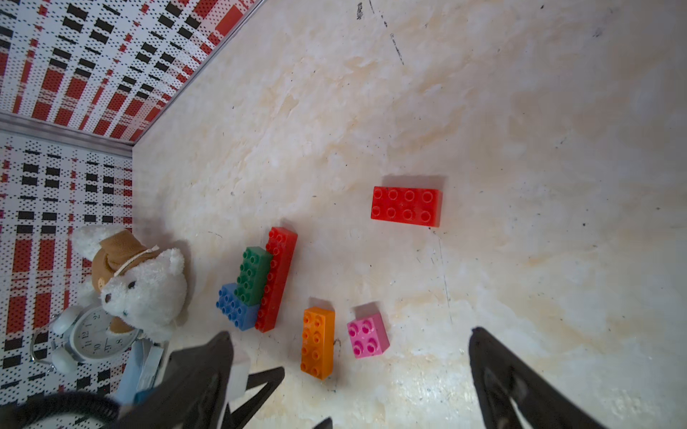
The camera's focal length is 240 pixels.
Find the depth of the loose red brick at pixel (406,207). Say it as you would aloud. Twenty-three centimetres
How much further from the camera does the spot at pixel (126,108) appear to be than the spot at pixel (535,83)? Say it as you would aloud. Forty-two centimetres
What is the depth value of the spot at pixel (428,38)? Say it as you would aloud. Twenty-five centimetres
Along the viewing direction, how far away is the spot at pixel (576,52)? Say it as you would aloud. Nineteen centimetres
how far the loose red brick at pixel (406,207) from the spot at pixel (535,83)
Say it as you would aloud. Fourteen centimetres
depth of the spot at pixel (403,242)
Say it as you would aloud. Twenty-five centimetres
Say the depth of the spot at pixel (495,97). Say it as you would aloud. Twenty-one centimetres
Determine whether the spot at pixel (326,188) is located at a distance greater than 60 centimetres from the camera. No
